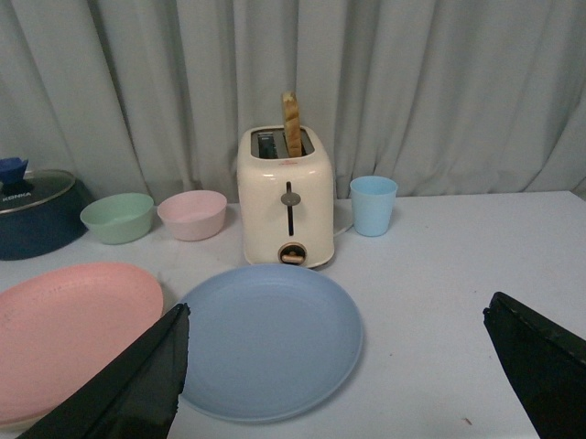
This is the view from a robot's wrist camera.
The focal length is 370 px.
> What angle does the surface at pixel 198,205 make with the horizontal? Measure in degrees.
58
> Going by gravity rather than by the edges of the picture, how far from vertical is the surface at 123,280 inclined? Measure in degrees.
48
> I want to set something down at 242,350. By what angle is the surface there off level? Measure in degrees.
1
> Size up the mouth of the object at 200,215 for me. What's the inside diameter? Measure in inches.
4.2
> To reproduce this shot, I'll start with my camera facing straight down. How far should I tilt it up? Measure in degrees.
60
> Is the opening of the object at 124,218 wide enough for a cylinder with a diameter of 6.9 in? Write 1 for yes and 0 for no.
0
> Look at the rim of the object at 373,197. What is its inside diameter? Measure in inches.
2.7
